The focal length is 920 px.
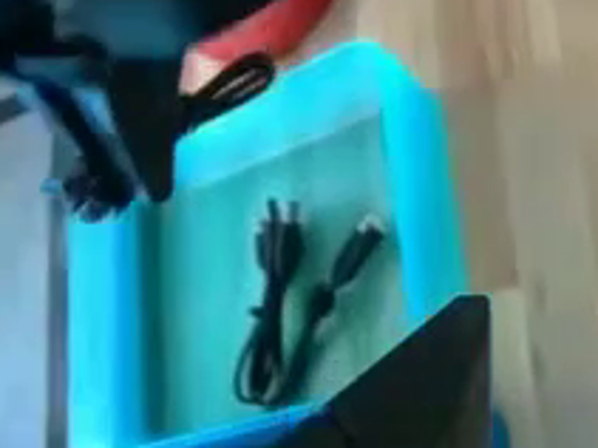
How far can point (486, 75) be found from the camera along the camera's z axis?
520 mm

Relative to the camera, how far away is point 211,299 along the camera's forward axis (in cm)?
63.2

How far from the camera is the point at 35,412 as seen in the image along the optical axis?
227.6cm

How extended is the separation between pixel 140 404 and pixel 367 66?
10.55 inches

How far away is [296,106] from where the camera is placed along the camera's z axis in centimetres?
58.4

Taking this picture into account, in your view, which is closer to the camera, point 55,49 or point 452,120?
point 55,49

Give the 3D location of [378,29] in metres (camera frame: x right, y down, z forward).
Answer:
(0.051, -0.123, 0.583)

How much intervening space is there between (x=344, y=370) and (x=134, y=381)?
15.5 centimetres

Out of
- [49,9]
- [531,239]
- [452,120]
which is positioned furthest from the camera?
[452,120]

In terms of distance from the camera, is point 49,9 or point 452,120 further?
point 452,120

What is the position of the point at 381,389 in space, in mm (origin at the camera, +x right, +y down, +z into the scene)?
(7, 15, 82)

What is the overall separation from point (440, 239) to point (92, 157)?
0.212 m

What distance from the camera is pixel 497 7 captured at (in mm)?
524

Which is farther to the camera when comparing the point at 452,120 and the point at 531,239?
the point at 452,120

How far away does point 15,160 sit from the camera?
2548 mm

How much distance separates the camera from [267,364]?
573 millimetres

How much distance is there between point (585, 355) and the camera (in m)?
0.446

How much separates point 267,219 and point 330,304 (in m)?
0.074

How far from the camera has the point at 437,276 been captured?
18.61 inches

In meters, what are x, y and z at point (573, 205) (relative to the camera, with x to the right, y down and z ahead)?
(0.144, -0.009, 0.466)

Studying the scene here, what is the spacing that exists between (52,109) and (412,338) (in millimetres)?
256

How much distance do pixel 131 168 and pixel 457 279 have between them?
0.223m

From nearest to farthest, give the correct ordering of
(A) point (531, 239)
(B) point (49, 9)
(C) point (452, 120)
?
1. (B) point (49, 9)
2. (A) point (531, 239)
3. (C) point (452, 120)
